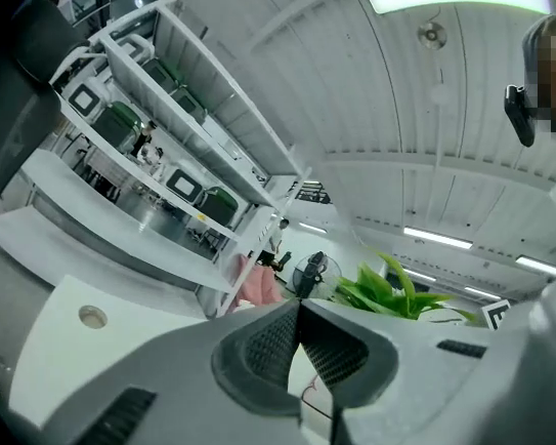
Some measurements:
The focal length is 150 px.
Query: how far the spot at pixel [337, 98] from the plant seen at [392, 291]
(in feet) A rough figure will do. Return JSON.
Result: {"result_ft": 7}
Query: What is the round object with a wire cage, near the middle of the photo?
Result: an electric fan
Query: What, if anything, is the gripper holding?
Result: The gripper isn't visibly holding anything.
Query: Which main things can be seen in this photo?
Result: gripper, green plant, fan, metal frame, ceiling lights, pink cloth-like item
